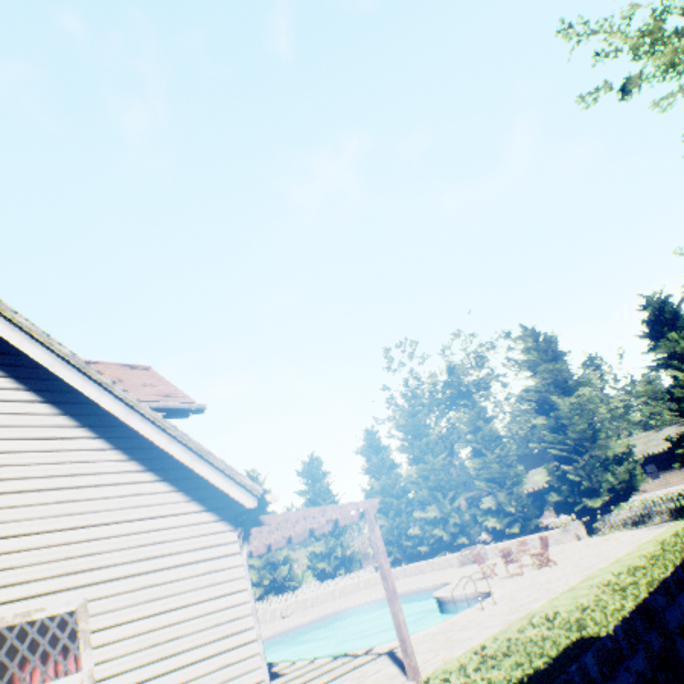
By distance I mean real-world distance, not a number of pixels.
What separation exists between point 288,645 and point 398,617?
1716cm

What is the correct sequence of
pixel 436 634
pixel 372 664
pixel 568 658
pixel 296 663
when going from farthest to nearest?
pixel 296 663 → pixel 436 634 → pixel 372 664 → pixel 568 658

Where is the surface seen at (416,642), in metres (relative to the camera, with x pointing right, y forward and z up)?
(1.78, 10.88, -7.19)

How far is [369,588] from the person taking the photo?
32.5 metres

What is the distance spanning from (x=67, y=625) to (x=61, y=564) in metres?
0.75

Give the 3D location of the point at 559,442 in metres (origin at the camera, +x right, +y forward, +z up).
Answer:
(13.53, 29.94, -6.41)

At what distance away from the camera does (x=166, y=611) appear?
5.64m

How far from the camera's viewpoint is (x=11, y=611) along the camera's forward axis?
4.67 meters

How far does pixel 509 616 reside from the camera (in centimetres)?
1101

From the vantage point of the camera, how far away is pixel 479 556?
66.5 ft

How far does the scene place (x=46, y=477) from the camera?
5.54 m

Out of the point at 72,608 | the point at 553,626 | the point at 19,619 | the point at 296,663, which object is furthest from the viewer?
the point at 296,663

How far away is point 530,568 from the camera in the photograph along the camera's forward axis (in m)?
19.0

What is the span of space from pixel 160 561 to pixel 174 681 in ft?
4.56

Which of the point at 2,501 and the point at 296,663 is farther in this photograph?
the point at 296,663

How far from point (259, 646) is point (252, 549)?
17.5 ft

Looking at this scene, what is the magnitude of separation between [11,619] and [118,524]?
1414 millimetres

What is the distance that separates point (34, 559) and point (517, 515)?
1296 inches

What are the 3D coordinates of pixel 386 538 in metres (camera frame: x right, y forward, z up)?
(3.56, 37.82, -16.02)

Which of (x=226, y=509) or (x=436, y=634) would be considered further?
(x=436, y=634)

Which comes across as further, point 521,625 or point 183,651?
point 521,625

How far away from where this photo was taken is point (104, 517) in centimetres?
573

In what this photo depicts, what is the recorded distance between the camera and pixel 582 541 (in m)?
24.7
